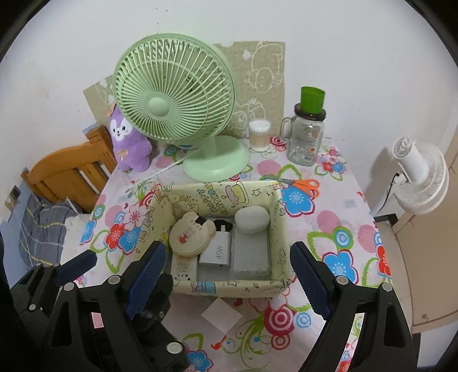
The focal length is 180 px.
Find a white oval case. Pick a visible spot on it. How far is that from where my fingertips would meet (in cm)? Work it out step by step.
Where the fingertips would meet: at (229, 244), depth ≈ 12.9 cm
White oval case: at (252, 219), depth ≈ 26.9 cm
Forward = object depth - fingertip depth = 26.9 - 12.9 = 14.0 cm
Right of the fingertips ≈ 3.7 cm
Down from the fingertips ≈ 0.0 cm
Total distance = √(forward² + right² + down²) = √(14.0² + 3.7² + 0.0²) = 14.5 cm
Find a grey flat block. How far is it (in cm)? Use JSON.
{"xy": [250, 253], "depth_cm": 25.0}
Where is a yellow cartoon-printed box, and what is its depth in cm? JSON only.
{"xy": [229, 286], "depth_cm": 16.9}
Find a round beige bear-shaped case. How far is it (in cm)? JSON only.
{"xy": [190, 236], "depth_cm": 27.7}
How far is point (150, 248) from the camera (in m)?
0.099
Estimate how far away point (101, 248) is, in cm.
32.1
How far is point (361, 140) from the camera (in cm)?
48.2
